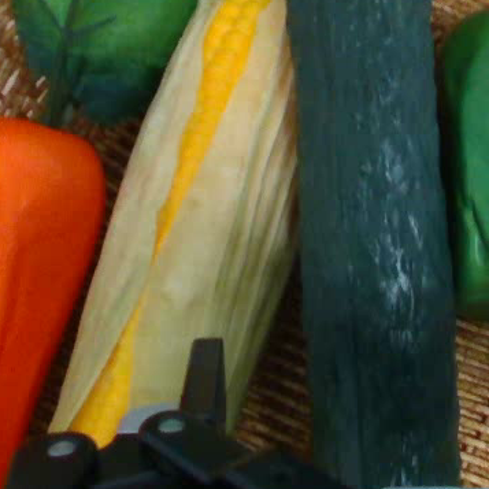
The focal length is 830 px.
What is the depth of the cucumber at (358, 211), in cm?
20.3
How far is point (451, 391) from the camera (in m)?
0.201
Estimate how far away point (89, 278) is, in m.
0.237
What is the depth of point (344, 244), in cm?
19.6
